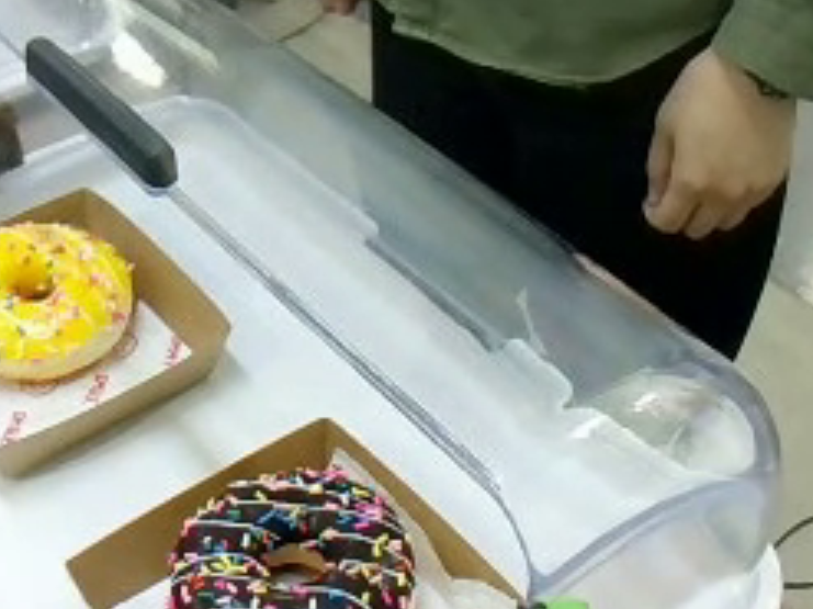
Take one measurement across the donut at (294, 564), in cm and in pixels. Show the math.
True size ≈ 9.1 cm
Edge pixels: (169, 579), (413, 579)
Apparent size = 413 − 169 = 244 px
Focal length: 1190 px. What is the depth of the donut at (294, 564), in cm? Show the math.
Distance = focal length × true size ÷ apparent size = 1190 × 9.1 ÷ 244 = 44.4 cm
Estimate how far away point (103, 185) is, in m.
0.678
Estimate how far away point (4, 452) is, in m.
0.504
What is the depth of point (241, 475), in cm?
48.1
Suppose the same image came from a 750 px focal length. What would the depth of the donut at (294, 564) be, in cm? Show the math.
Distance = focal length × true size ÷ apparent size = 750 × 9.1 ÷ 244 = 28.0 cm
